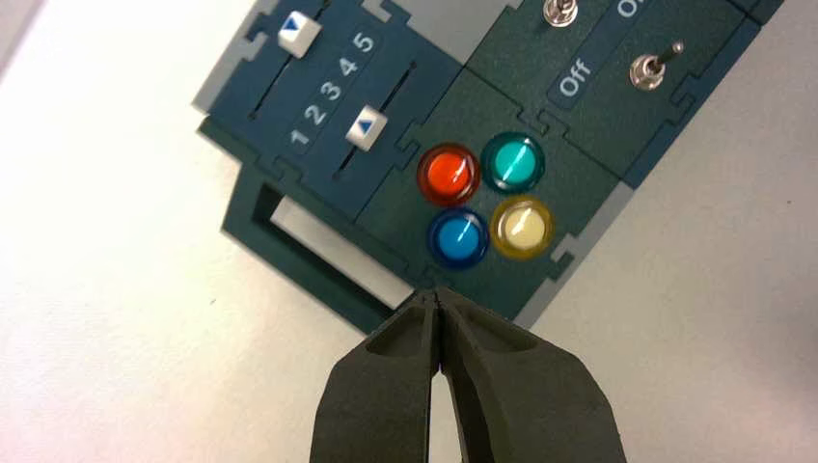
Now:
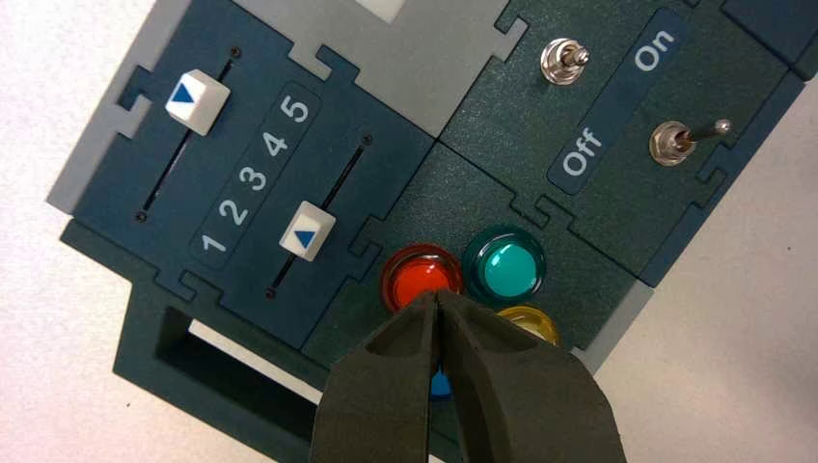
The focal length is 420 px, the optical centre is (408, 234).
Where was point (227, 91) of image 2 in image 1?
[319, 27]
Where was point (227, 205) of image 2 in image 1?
[311, 110]
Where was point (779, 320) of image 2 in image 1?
[781, 269]
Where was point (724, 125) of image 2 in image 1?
[679, 47]
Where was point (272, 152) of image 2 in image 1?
[345, 73]
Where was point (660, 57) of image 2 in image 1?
[637, 6]
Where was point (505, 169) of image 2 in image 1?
[515, 89]
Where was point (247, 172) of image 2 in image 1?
[327, 86]
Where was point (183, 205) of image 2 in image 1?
[281, 109]
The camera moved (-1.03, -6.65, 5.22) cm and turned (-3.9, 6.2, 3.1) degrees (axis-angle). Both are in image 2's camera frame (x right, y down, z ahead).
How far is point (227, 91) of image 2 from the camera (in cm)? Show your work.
In image 1: (319, 27)
Lens distortion: small
With the camera's turn undone = (319, 27) rotated by (3.9, -6.2, -3.1) degrees = (253, -10)
Parallax in y = -10 - 91 = -101 px
Pixels from centre = -10 - 234 = -244 px
Depth = (focal length * move down - pixels from centre * move ahead) / parallax = (420 * (-6.65) - (-244) * 5.22) / (-101) = (-2793 - (-1273.68)) / (-101) = -1519.32 / (-101) = 15.0 cm
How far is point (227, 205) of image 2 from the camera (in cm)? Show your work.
In image 1: (311, 110)
Lens distortion: small
With the camera's turn undone = (311, 110) rotated by (3.9, -6.2, -3.1) degrees = (251, 81)
Parallax in y = 81 - 205 = -124 px
Pixels from centre = 81 - 234 = -153 px
Depth = (focal length * move down - pixels from centre * move ahead) / parallax = (420 * (-6.65) - (-153) * 5.22) / (-124) = (-2793 - (-798.66)) / (-124) = -1994.34 / (-124) = 16.1 cm
